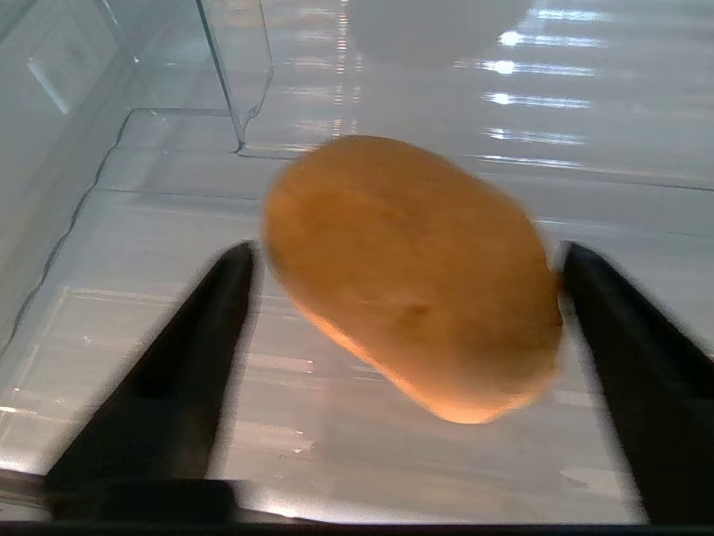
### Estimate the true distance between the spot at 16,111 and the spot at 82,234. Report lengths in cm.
5.8 cm

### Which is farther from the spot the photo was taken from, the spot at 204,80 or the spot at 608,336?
the spot at 204,80

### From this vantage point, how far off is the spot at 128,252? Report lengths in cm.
22.0 cm

